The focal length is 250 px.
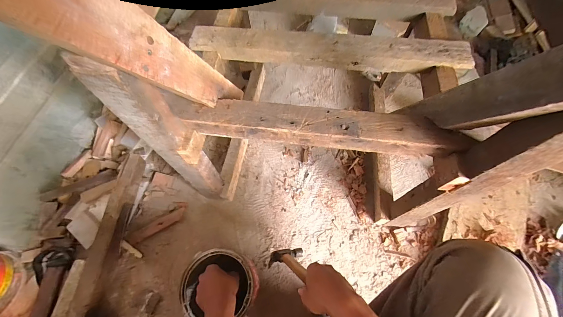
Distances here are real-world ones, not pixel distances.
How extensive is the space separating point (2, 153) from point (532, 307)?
111.1 centimetres

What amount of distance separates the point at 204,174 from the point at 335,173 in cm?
40.6

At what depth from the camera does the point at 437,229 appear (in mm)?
684

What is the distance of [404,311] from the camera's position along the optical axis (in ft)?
1.212

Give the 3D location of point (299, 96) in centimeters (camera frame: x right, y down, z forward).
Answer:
(6.6, -22.9, 90.5)

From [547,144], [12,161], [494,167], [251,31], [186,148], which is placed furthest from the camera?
[12,161]

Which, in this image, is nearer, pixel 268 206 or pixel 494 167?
pixel 494 167

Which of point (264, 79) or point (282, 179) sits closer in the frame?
point (282, 179)

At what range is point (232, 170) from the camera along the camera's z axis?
0.717 m

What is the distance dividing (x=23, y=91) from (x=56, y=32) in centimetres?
78.9

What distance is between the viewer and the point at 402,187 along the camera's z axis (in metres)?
0.756

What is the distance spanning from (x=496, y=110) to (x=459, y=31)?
1036 millimetres

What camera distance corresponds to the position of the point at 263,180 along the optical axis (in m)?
0.763

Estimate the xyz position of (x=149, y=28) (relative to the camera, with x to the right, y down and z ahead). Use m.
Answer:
(-0.137, -0.134, 0.255)

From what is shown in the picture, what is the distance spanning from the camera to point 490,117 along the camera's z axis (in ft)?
0.971

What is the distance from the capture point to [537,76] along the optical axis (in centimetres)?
24.2

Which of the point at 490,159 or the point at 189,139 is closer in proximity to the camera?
the point at 490,159

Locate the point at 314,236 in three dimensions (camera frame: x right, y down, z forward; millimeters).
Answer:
(92, 221, 697)

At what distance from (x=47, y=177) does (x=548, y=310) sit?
1.078 m

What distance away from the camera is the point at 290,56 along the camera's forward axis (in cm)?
51.2

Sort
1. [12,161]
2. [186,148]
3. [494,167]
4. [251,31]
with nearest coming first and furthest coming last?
[494,167] → [186,148] → [251,31] → [12,161]

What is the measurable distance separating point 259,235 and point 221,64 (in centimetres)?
45.3

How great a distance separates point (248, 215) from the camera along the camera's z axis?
28.06 inches
